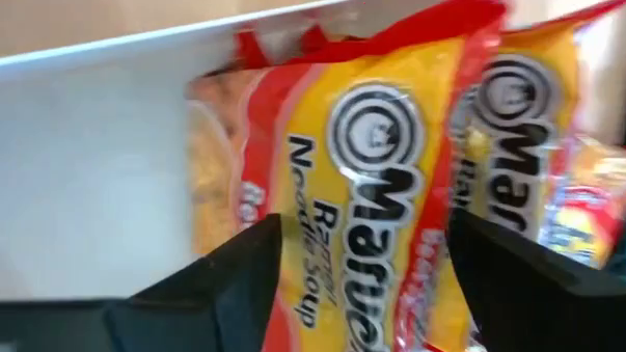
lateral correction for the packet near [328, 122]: Left
